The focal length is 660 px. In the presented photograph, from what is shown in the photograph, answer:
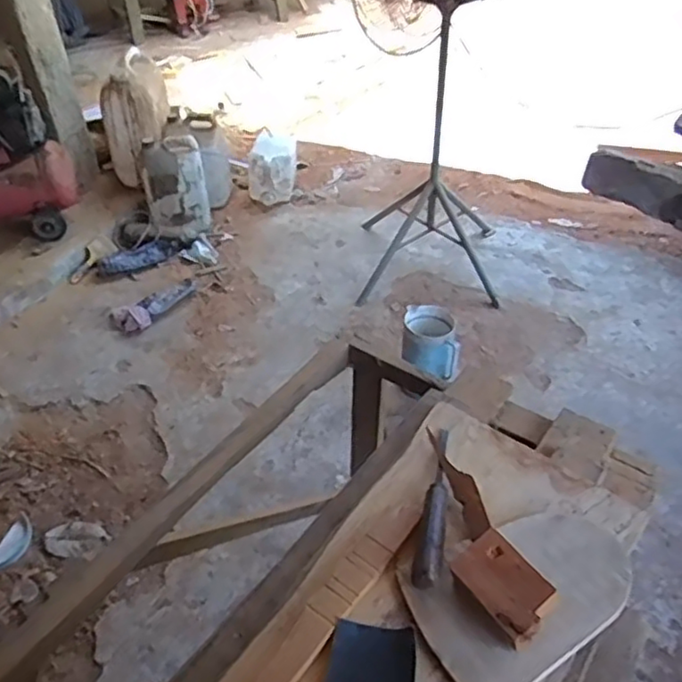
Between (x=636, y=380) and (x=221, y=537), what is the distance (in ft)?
4.50

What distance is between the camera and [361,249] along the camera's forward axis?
8.201ft

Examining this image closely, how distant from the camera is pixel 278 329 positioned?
2.15 metres

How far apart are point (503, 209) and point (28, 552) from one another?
2.11 m

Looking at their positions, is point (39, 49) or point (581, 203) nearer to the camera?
point (39, 49)

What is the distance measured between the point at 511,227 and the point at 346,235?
66.2 centimetres

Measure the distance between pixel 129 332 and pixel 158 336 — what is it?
0.297 ft

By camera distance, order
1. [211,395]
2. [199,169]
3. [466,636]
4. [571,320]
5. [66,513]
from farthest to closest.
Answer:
[199,169] → [571,320] → [211,395] → [66,513] → [466,636]

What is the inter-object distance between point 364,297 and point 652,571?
1196 millimetres

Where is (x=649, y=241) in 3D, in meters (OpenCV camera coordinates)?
(1.266, -0.410, 2.643)

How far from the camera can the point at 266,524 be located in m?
1.22

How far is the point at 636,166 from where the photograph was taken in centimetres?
236.5

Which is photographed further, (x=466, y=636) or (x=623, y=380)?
(x=623, y=380)

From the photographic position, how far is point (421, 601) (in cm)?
69.9

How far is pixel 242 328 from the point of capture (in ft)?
7.08

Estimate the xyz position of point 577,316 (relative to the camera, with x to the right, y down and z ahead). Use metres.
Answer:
(0.807, -0.086, 2.213)

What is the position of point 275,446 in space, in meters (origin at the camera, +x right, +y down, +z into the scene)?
(-0.174, 0.282, 1.779)

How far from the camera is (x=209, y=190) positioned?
256.1 cm

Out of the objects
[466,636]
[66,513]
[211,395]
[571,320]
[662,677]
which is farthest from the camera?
[571,320]

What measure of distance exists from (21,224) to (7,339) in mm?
524

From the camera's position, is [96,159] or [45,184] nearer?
[45,184]

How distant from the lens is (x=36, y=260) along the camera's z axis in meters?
2.27

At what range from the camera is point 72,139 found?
8.285 ft
